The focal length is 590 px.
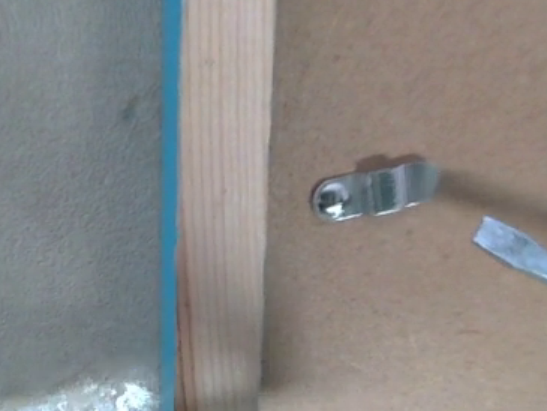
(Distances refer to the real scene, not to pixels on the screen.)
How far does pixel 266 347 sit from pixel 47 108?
5.7 cm

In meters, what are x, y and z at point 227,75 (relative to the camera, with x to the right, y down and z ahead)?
(-0.007, -0.019, 0.089)

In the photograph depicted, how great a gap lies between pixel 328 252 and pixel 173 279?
0.030m

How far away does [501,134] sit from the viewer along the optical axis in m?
0.114

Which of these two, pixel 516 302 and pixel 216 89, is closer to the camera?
pixel 216 89

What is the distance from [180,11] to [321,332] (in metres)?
0.061

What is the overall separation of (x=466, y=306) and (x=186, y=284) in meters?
0.058

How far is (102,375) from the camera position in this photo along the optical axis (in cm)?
10.8

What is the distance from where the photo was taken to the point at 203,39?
88 mm

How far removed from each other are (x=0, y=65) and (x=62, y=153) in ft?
0.057

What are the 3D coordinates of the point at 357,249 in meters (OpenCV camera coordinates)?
(0.015, 0.008, 0.109)

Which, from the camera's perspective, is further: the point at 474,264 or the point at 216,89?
the point at 474,264

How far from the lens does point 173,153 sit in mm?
91

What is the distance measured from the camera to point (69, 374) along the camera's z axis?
0.106 meters

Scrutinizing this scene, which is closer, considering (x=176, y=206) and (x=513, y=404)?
(x=176, y=206)

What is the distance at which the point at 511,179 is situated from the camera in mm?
116

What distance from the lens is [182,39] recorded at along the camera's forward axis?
0.087 metres

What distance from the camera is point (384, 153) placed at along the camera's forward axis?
0.354 feet

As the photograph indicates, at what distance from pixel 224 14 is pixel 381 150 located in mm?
38

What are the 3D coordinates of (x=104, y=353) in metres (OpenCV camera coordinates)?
(-0.032, 0.028, 0.108)

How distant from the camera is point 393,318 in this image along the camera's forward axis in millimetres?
113
